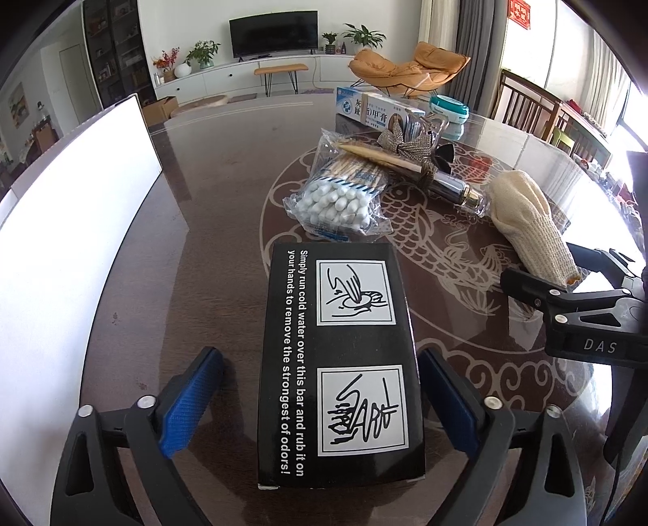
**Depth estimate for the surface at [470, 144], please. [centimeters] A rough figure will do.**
approx. 27 cm

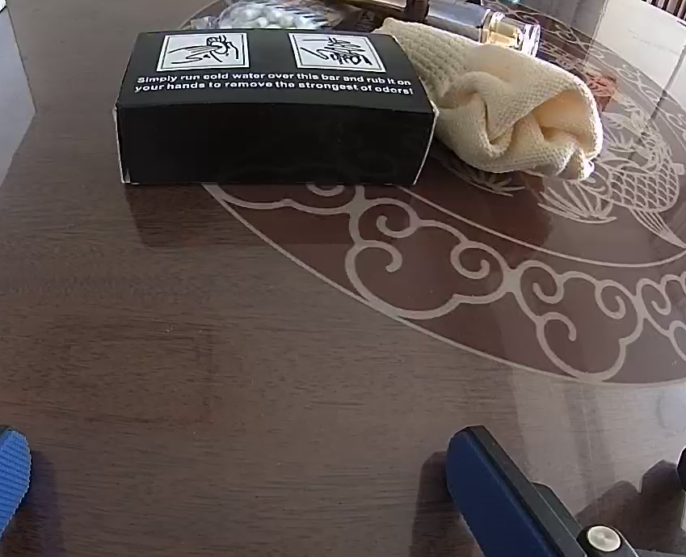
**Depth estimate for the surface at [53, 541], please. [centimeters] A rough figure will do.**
approx. 9 cm

